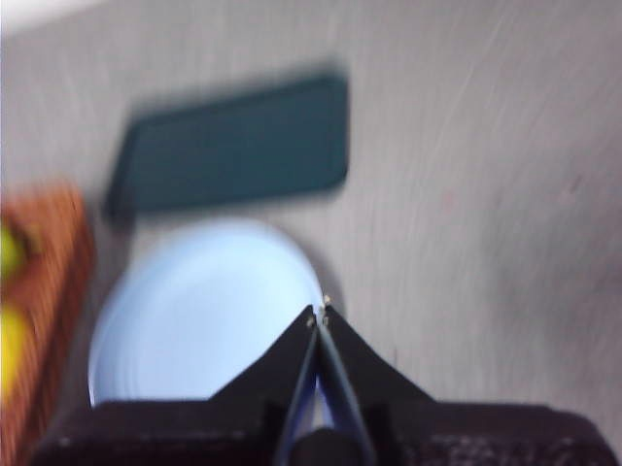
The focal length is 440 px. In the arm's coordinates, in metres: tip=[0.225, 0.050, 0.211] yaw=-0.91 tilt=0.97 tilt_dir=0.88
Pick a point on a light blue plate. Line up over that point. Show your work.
Light blue plate: pixel (190, 317)
Spot straight below the gripper: (409, 434)
Gap right in the picture ≈ -0.174 m
Gap up in the picture ≈ 0.095 m
Picture right, in the arm's axes = (cos(yaw), sin(yaw)) = (cos(-0.91), sin(-0.91)) = (0.614, -0.790)
Picture up, in the arm's axes = (-sin(yaw), cos(yaw)) = (0.790, 0.614)
Move = gap right × picture right + gap up × picture up = -0.174 × (0.614, -0.790) + 0.095 × (0.790, 0.614) = (-0.032, 0.196) m
Target = tip + move = (0.225, 0.050) + (-0.032, 0.196) = (0.193, 0.246) m
Length of the move = √((-0.032)² + 0.196²) = 0.199 m
Lined up before moving (within 0.02 m)? 0.199 ≥ 0.02, so no
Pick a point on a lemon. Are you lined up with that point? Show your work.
Lemon: pixel (14, 325)
Spot straight below the gripper: (409, 434)
Gap right in the picture ≈ -0.351 m
Gap up in the picture ≈ 0.099 m
Picture right, in the arm's axes = (cos(yaw), sin(yaw)) = (cos(-0.91), sin(-0.91)) = (0.614, -0.790)
Picture up, in the arm's axes = (-sin(yaw), cos(yaw)) = (0.790, 0.614)
Move = gap right × picture right + gap up × picture up = -0.351 × (0.614, -0.790) + 0.099 × (0.790, 0.614) = (-0.137, 0.338) m
Target = tip + move = (0.225, 0.050) + (-0.137, 0.338) = (0.088, 0.388) m
Length of the move = √((-0.137)² + 0.338²) = 0.365 m
Lined up (within 0.02 m)? 0.365 ≥ 0.02, so no
